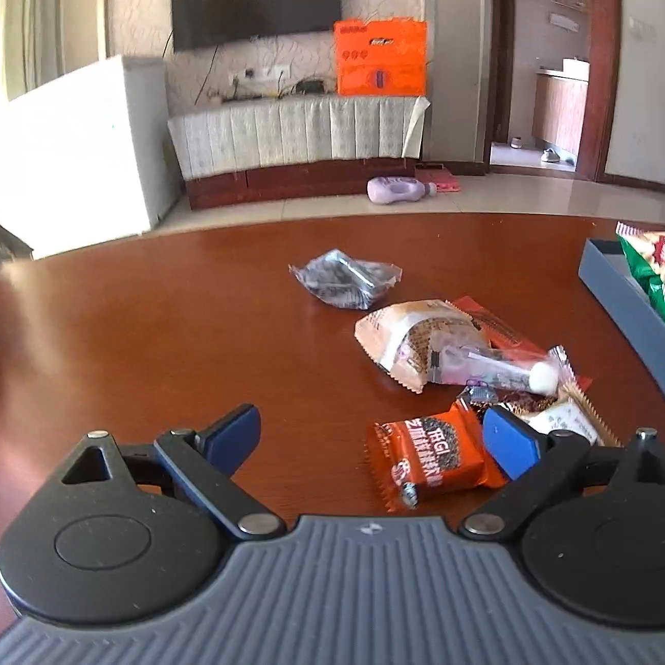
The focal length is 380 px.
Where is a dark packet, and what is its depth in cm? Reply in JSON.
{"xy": [346, 279], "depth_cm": 30.9}
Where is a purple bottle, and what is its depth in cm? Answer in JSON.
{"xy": [400, 190], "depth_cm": 172.2}
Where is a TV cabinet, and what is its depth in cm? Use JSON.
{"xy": [297, 133], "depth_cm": 162.1}
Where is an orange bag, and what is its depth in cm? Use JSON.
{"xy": [379, 57], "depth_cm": 143.0}
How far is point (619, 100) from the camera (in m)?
1.973
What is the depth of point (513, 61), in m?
2.815
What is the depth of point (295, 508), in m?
0.187
